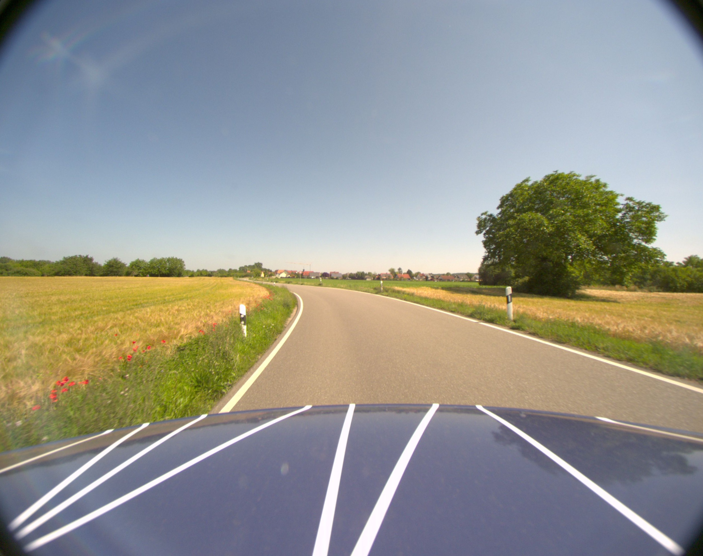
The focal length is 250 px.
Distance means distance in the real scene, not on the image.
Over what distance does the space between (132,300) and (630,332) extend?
87.2 ft

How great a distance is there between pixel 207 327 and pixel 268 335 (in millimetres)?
2858

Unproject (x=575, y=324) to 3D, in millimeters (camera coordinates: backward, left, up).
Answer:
(-9968, -9010, -1741)

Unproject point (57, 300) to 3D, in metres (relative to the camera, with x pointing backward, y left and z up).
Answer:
(-16.04, 19.22, -1.30)

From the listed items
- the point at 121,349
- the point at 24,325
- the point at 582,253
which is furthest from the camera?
the point at 582,253

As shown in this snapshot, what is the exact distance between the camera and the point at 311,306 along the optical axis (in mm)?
14091

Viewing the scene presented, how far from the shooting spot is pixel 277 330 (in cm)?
762

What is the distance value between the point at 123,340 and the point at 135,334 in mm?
1002

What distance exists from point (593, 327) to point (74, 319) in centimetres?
2111

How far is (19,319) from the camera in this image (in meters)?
10.1

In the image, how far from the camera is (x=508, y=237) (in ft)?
89.7

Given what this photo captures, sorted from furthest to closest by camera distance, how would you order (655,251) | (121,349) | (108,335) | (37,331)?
(655,251)
(37,331)
(108,335)
(121,349)

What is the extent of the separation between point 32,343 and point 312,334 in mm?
7063

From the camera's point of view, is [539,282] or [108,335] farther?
[539,282]

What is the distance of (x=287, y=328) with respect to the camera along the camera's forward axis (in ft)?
27.1

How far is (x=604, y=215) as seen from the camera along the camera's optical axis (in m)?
25.4

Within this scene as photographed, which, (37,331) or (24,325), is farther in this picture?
(24,325)

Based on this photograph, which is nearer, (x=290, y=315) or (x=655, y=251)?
(x=290, y=315)

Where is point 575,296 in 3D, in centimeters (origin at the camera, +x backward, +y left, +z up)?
(-2960, -2669, -190)

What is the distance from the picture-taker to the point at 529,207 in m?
28.1

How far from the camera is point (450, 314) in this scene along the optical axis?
9.61 metres

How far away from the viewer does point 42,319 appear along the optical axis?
32.8ft

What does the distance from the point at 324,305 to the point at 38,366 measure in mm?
10437
